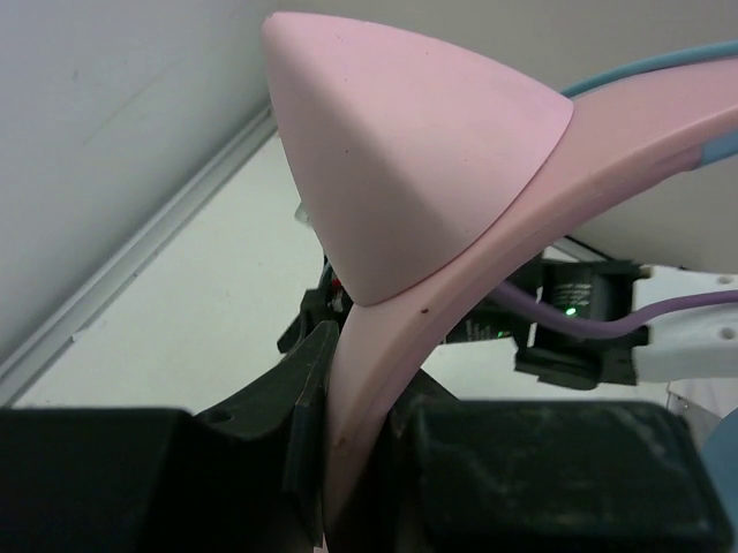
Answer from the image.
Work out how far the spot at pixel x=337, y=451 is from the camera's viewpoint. 8.2 cm
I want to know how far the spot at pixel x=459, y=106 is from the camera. 7.7 cm
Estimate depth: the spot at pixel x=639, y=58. 50.6 cm
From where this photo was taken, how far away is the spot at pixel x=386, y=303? 8.6 cm
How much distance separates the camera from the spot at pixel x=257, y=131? 75.4 cm
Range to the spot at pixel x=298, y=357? 11.0 cm
